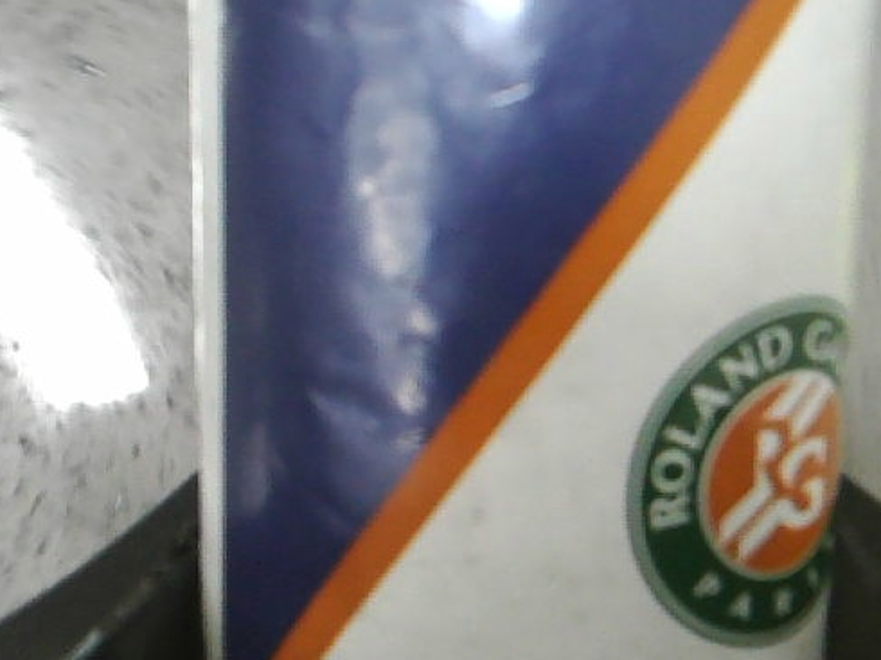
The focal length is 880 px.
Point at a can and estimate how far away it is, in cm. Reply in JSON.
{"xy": [529, 92], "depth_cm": 6.5}
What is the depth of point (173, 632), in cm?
8.0
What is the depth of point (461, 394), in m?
0.069
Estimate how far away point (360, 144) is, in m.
0.066
